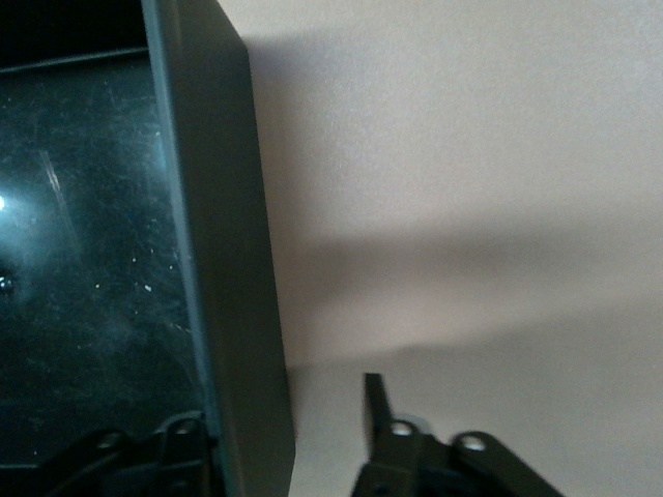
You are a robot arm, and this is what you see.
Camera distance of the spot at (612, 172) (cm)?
18.0 cm.
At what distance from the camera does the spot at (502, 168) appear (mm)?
185 mm.
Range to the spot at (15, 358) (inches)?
8.6 in.
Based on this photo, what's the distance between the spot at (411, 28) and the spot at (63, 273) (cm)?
21.3 cm.
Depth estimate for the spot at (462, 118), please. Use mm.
184 mm.
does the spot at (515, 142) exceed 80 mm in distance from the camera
Yes.
